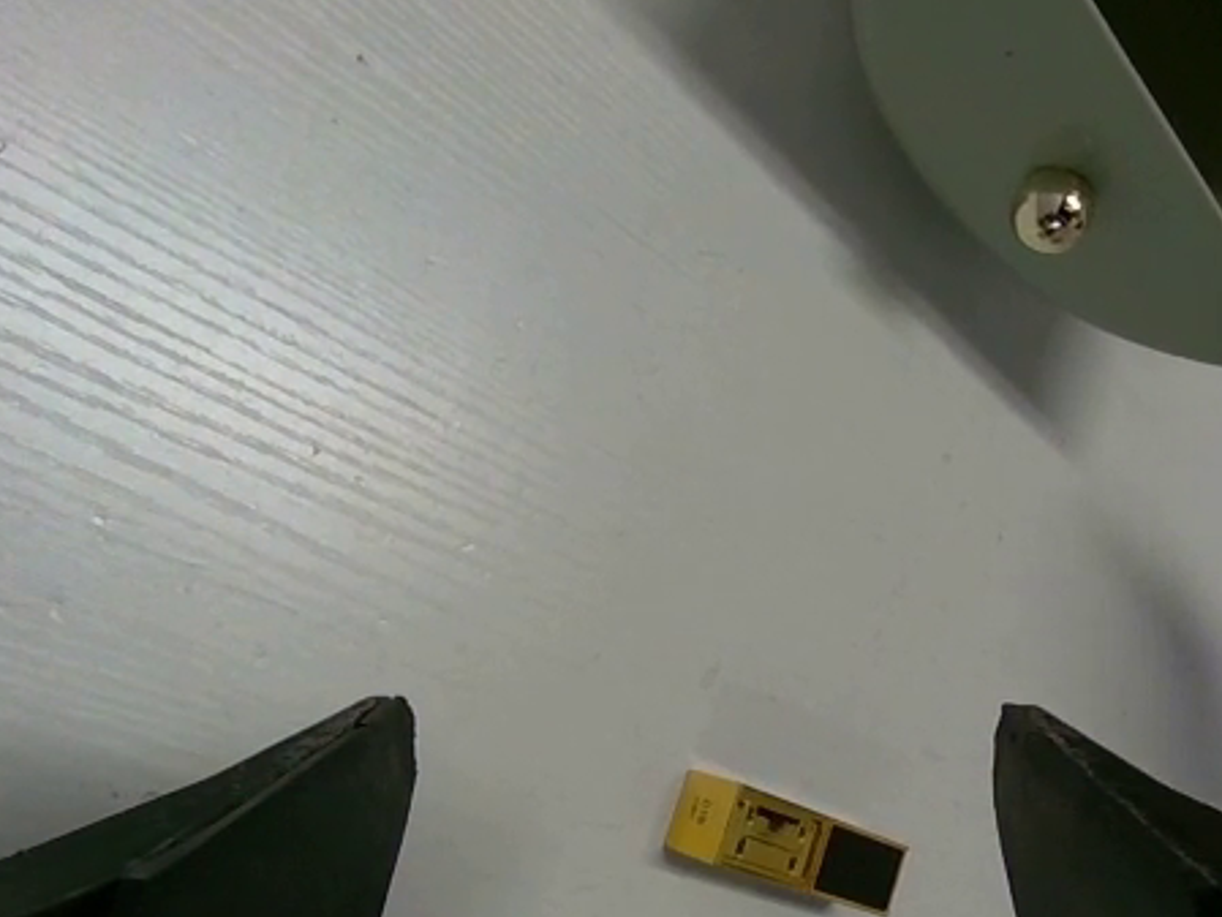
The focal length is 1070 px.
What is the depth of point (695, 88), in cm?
28.8
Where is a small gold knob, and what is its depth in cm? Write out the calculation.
Position in the image: (1057, 199)
Edge pixels: (1016, 201), (1087, 219)
Apparent size = sqrt((1087 - 1016)^2 + (219 - 201)^2) = 73 px
True size ≈ 2.0 cm
Depth = focal length * true size / apparent size = 1070 * 2.0 / 73 = 29.3 cm
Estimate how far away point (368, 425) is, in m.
0.236
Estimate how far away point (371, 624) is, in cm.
23.9
